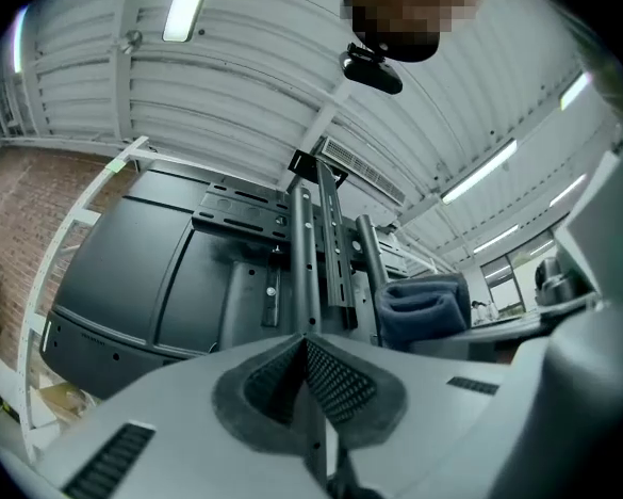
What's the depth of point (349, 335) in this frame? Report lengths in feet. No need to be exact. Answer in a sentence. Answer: The distance from the camera to point (349, 335) is 1 ft.
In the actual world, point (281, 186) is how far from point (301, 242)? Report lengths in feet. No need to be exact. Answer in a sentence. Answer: The Euclidean distance from point (281, 186) to point (301, 242) measures 6 ft.
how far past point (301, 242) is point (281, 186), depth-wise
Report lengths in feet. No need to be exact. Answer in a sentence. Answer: With point (301, 242) set to zero depth, point (281, 186) sits at 5 ft.
